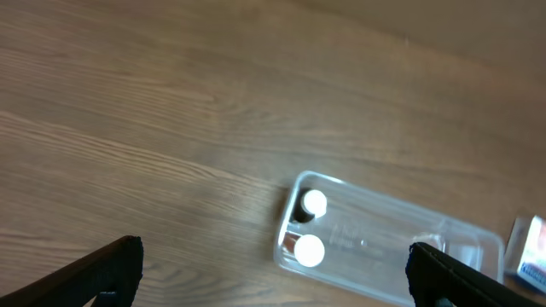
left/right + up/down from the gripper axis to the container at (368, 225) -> 16.2cm right, then 24.5cm down
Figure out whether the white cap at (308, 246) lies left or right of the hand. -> Right
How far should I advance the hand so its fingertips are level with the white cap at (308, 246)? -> 16.1cm
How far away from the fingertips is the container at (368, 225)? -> 42.0cm
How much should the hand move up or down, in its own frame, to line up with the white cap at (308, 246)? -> 15.6cm down
